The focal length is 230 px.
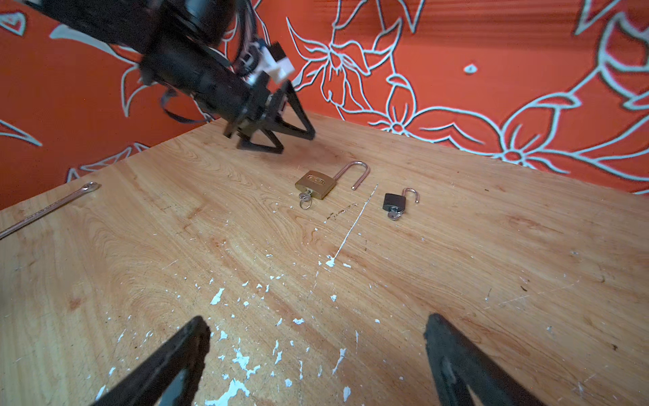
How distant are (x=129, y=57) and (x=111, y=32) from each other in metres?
0.433

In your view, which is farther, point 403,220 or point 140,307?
point 403,220

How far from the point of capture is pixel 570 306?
23.2 centimetres

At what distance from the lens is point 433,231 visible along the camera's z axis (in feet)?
1.036

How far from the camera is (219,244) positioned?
1.072 feet

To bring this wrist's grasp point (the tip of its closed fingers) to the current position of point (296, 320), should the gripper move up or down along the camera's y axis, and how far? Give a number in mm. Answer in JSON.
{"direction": "down", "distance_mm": 73}

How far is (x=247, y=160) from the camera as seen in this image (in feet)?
1.637

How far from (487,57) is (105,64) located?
0.779 metres

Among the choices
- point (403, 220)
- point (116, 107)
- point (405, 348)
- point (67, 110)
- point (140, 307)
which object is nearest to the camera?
point (405, 348)

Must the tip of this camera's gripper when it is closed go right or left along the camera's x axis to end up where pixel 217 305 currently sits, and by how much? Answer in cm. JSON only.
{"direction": "left", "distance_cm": 11.3}

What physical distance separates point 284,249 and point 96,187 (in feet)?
1.412

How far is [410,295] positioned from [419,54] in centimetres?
43.7

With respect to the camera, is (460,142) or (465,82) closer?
(465,82)

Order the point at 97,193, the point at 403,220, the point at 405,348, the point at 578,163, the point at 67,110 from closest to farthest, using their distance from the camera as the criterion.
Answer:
the point at 405,348, the point at 403,220, the point at 578,163, the point at 97,193, the point at 67,110

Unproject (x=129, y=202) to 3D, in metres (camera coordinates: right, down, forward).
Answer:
(-0.343, 0.012, 0.417)

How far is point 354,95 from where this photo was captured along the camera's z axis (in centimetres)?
59.7

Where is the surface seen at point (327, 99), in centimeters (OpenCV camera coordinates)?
(3.2, -26.1, 65.7)

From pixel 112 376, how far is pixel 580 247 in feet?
1.743

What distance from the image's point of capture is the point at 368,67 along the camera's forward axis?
53.8 cm

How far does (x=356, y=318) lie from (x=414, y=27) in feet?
1.625

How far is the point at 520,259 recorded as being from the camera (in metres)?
0.275

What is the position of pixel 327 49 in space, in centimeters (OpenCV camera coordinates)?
(2.7, -35.3, 58.7)

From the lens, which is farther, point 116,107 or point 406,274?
point 116,107

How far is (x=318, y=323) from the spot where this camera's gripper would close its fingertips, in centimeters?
16.2

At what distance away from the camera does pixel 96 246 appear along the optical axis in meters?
0.341

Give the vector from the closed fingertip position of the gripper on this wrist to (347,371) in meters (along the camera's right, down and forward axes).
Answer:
(0.029, 0.098, 0.111)

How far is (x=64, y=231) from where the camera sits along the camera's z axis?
372 millimetres
